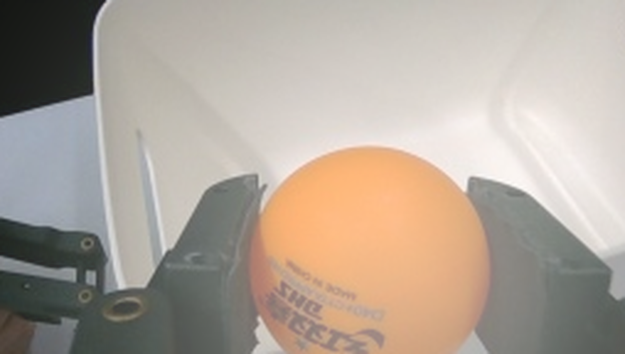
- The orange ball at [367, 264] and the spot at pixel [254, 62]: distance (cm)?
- 23.3 centimeters
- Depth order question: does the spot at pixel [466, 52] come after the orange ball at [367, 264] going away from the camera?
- yes
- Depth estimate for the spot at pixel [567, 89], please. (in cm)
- 32.0 centimeters
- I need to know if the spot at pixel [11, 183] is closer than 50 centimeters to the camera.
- yes
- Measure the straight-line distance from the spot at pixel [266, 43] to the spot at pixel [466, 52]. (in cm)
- 12.6 centimeters
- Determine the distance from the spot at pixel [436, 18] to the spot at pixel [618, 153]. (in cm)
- 12.7 centimeters
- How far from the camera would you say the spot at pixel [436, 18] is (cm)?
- 30.0 centimeters
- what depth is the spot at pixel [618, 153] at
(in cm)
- 29.8 centimeters
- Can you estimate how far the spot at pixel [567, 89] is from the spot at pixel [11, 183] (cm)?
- 35.9 centimeters
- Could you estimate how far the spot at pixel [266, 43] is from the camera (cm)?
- 27.6 centimeters
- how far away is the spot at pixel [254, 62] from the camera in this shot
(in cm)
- 28.3 centimeters
